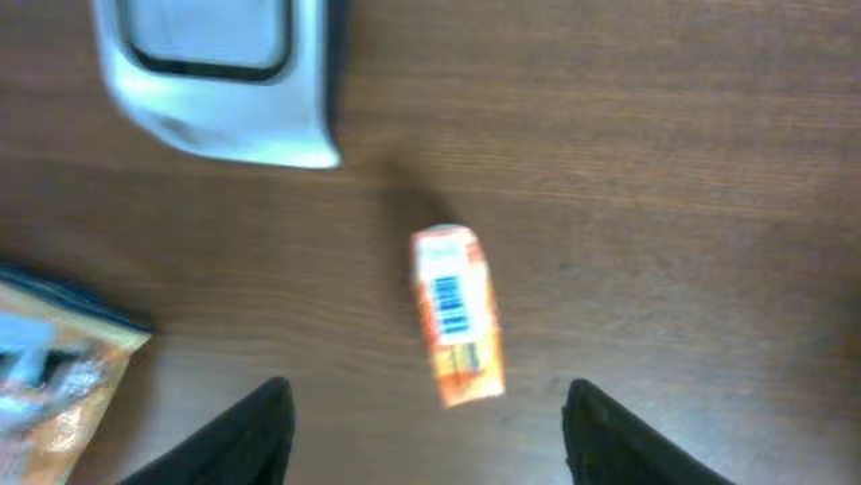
Q: How far from the camera would you say the orange Kleenex tissue pack at (455, 297) is? (Unit: inches) Format: JSON
A: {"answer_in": 7.2}
Q: Measure the width of the orange Kleenex tissue pack at (455, 297) from the image. (Unit: inches) Format: JSON
A: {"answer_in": 1.3}
Q: Looking at this picture, how long is the orange Kleenex tissue pack at (455, 297)? (Unit: inches) Format: JSON
A: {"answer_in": 2.9}
